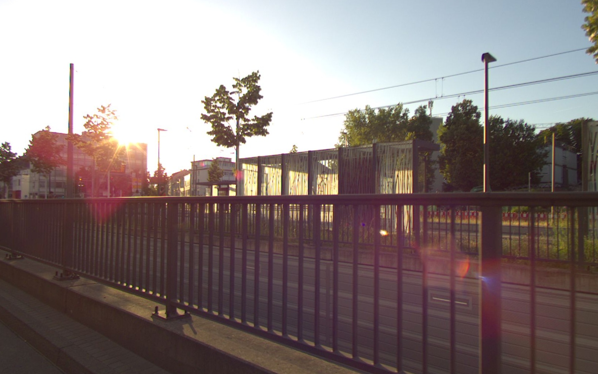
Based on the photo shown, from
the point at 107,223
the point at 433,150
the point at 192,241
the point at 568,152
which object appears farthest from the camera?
the point at 568,152

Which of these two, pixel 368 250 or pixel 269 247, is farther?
pixel 269 247

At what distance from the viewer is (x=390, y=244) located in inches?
297

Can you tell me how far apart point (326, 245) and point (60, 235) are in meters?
5.76

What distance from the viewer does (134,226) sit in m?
15.1

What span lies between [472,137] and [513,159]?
8.12 m

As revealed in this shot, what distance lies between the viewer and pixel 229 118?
12.8 metres

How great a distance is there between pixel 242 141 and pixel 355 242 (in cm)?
589

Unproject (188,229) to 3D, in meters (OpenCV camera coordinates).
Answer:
(-3.59, 1.33, 12.03)

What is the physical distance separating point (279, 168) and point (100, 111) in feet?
37.8

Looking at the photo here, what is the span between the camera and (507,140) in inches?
2079

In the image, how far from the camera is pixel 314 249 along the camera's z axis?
338 inches

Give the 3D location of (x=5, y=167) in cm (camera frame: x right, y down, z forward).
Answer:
(-2534, -161, 3136)

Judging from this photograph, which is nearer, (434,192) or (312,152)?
(434,192)

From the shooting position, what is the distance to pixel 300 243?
917cm

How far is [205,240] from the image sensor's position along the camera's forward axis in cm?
1113

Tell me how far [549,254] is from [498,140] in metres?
54.0

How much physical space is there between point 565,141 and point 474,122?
23.9m

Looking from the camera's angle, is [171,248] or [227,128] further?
[227,128]

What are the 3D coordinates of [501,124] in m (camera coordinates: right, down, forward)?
(29.85, -8.95, 57.16)

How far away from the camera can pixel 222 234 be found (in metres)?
11.1

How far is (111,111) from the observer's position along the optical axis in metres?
19.2

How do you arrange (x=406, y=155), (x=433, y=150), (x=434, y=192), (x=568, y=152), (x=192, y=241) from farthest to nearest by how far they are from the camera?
(x=568, y=152), (x=433, y=150), (x=192, y=241), (x=406, y=155), (x=434, y=192)
